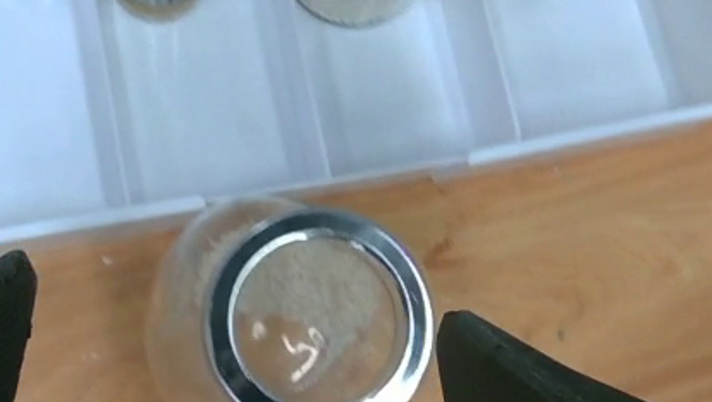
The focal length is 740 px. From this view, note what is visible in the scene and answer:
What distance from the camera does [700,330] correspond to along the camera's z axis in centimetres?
36.5

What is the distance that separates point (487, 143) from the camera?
347 millimetres

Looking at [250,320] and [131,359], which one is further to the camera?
[131,359]

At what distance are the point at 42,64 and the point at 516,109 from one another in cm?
21.6

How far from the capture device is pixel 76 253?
0.986ft

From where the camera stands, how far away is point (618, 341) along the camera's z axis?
35.4 cm

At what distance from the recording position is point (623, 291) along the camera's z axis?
35.9cm

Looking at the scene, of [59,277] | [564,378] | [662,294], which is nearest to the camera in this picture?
[564,378]

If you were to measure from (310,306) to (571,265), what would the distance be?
175mm

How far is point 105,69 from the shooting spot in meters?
0.32

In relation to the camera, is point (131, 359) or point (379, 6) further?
point (379, 6)

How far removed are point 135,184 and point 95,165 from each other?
0.063ft

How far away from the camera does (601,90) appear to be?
14.74 inches

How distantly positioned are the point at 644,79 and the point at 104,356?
0.28 meters

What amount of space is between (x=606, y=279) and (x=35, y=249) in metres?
0.25

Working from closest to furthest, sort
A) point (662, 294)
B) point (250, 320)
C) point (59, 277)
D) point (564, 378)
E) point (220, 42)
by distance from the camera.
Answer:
point (564, 378), point (250, 320), point (59, 277), point (220, 42), point (662, 294)

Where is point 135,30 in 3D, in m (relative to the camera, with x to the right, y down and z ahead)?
(-0.099, -0.077, 0.323)

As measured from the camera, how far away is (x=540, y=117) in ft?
1.19

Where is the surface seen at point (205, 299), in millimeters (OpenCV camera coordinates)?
(-44, 29, 213)

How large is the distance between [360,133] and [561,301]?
118 mm

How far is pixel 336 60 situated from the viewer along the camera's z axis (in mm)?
344

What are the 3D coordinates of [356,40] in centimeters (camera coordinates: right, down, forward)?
(-0.1, -7.4, 34.8)

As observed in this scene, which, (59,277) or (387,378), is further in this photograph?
(59,277)
